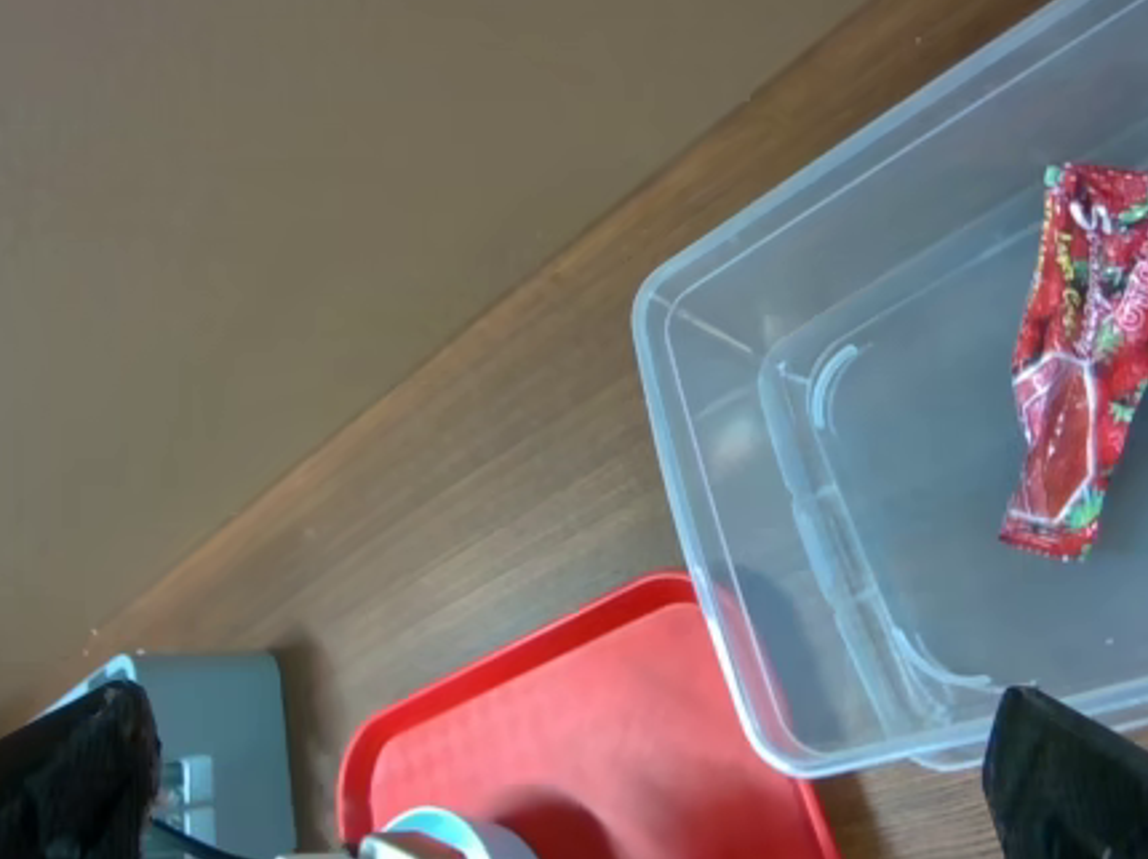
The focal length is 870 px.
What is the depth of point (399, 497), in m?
0.567
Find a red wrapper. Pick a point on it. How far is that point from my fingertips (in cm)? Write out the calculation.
Where the fingertips would meet: at (569, 726), depth ≈ 9.5 cm
Red wrapper: at (1122, 214), depth ≈ 29.5 cm
Ahead = object depth - fingertip depth = 29.5 - 9.5 = 20.0 cm
Right of the fingertips ≈ 19.0 cm
Down from the fingertips ≈ -10.2 cm
Distance = √(ahead² + right² + down²) = √(20.0² + 19.0² + (-10.2)²) = 29.4 cm
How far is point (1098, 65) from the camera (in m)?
0.282
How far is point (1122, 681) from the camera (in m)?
0.288
